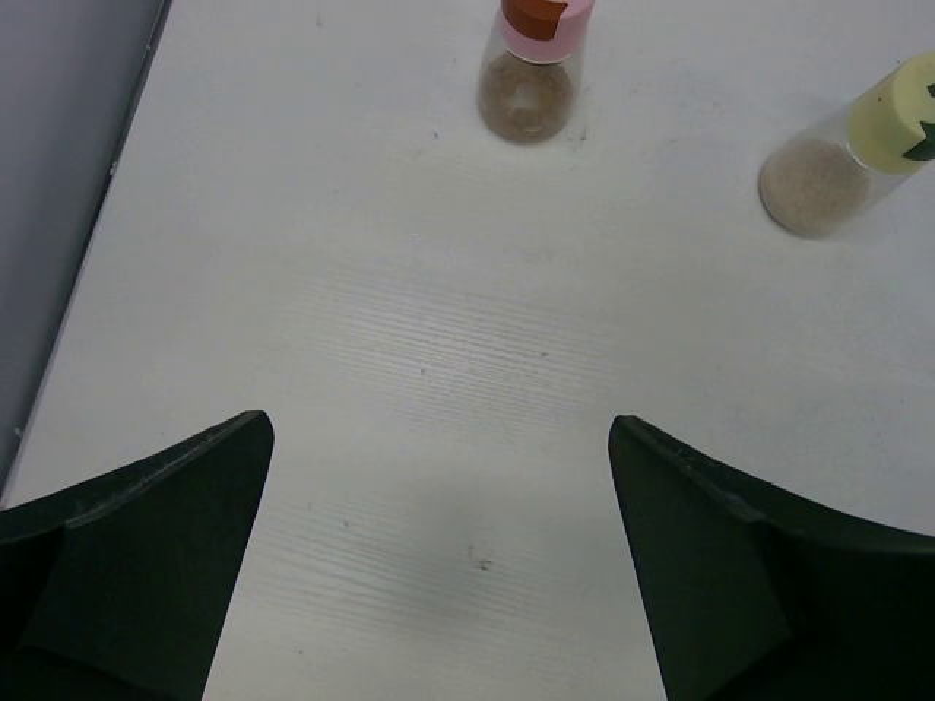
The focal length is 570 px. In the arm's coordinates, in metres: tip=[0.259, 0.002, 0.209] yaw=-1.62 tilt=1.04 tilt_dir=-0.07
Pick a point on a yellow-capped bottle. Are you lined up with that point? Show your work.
Yellow-capped bottle: at (839, 167)
Where the gripper would land, going straight down: (440, 441)
Gap right in the image: about 0.212 m
Gap up in the image: about 0.144 m
Image right, in the arm's axes = (cos(yaw), sin(yaw)) = (cos(-1.62), sin(-1.62)) = (-0.049, -0.999)
Image up, in the arm's axes = (-sin(yaw), cos(yaw)) = (0.999, -0.049)
Move = gap right * image right + gap up * image up = 0.212 * (-0.049, -0.999) + 0.144 * (0.999, -0.049) = (0.133, -0.219) m
Target = tip + move = (0.259, 0.002) + (0.133, -0.219) = (0.392, -0.217) m
Distance to move = sqrt(0.133^2 + (-0.219)^2) = 0.256 m
Lined up (within 0.02 m)? 0.256 >= 0.02, so no
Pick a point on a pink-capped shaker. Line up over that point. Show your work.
Pink-capped shaker: at (531, 73)
Where the gripper would land, going straight down: (440, 441)
Gap right in the image: about 0.047 m
Gap up in the image: about 0.191 m
Image right, in the arm's axes = (cos(yaw), sin(yaw)) = (cos(-1.62), sin(-1.62)) = (-0.049, -0.999)
Image up, in the arm's axes = (-sin(yaw), cos(yaw)) = (0.999, -0.049)
Move = gap right * image right + gap up * image up = 0.047 * (-0.049, -0.999) + 0.191 * (0.999, -0.049) = (0.189, -0.056) m
Target = tip + move = (0.259, 0.002) + (0.189, -0.056) = (0.448, -0.054) m
Distance to move = sqrt(0.189^2 + (-0.056)^2) = 0.197 m
Lined up to begin with (within 0.02 m)? 0.197 >= 0.02, so no
